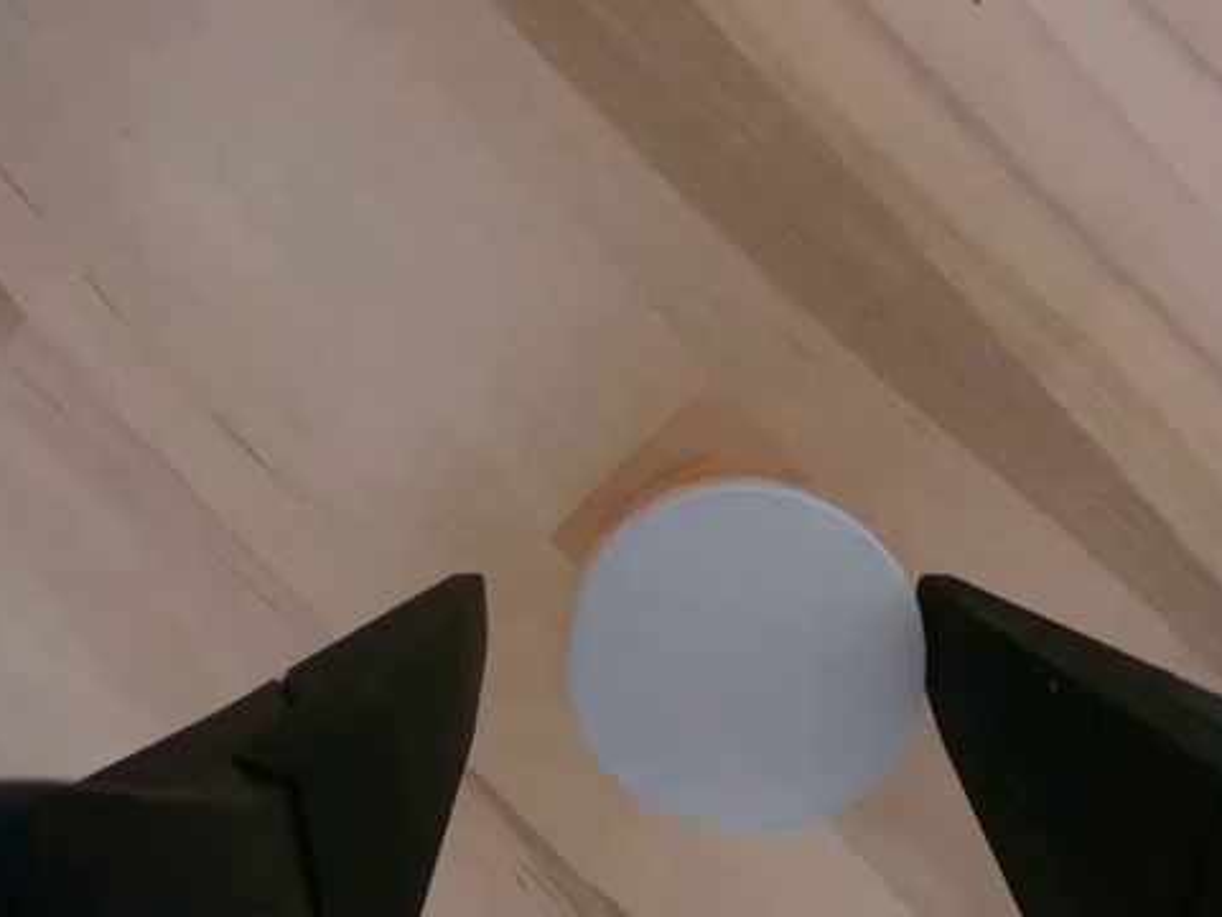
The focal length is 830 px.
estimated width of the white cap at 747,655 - 4.4 cm
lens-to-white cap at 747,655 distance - 10.2 cm
